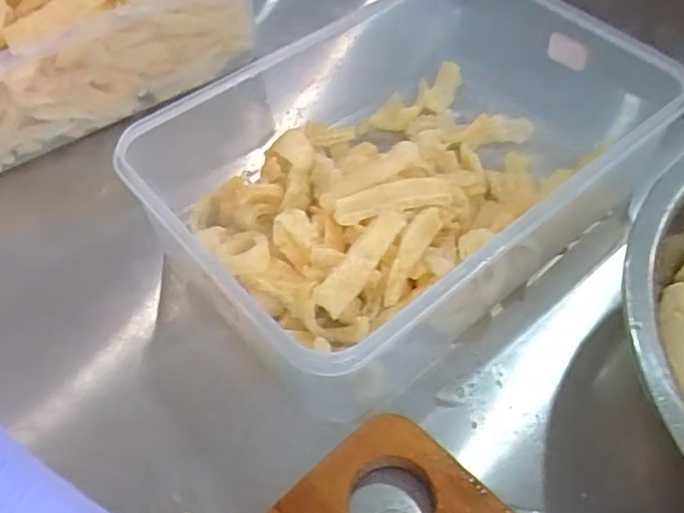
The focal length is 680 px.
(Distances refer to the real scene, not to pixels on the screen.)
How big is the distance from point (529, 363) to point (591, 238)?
12.3cm

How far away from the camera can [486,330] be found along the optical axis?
0.480 m

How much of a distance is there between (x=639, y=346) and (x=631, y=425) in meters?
0.126

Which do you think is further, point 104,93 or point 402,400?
point 104,93

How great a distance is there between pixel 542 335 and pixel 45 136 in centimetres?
43.5

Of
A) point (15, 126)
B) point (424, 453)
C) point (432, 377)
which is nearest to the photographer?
point (424, 453)

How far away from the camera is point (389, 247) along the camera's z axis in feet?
1.547

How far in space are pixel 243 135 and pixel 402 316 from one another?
256 mm

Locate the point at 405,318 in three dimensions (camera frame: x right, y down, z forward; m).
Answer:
(0.035, 0.034, 0.372)

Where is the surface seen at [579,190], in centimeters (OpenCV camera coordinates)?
(15.3, -4.2, 43.4)

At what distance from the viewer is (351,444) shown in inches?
16.39

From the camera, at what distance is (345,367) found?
0.359m

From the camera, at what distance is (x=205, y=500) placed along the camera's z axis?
0.407 m

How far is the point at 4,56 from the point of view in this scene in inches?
20.89

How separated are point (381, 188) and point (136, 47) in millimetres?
247

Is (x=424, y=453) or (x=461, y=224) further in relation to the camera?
(x=461, y=224)

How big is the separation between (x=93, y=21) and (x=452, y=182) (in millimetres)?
307

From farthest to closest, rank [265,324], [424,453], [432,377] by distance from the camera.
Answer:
[432,377]
[424,453]
[265,324]

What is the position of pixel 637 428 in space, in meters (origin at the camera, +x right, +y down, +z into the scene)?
(0.200, 0.117, 0.453)

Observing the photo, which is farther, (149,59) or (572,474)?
(149,59)

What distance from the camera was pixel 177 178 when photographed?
53.9 cm

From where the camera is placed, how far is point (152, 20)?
1.834 ft

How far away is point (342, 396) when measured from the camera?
0.440 m
